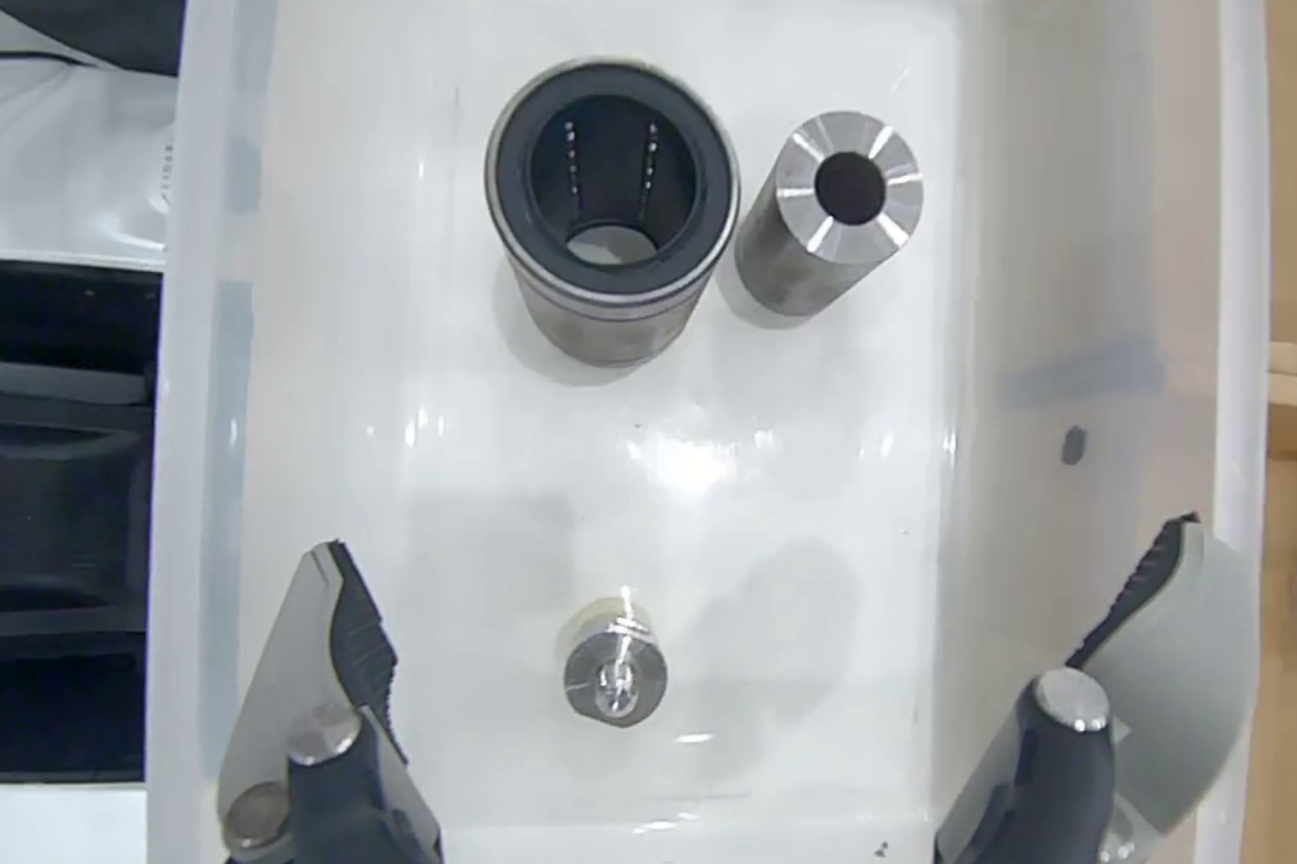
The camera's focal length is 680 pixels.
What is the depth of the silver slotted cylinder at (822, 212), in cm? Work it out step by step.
Physical size ≈ 3.6 cm
Edges: (765, 185), (899, 250)
Size in the image = √((899 - 765)² + (250 - 185)²) = 149 px
Distance from the camera = focal length · physical size / size in the image = 680 · 3.6 / 149 = 16.4 cm
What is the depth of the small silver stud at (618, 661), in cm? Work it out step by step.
Physical size ≈ 2.5 cm
Edges: (564, 688), (658, 642)
Size in the image = √((658 - 564)² + (688 - 642)²) = 105 px
Distance from the camera = focal length · physical size / size in the image = 680 · 2.5 / 105 = 16.2 cm
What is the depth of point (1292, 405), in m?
0.165
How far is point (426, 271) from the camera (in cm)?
19.6
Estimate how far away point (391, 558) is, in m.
0.195
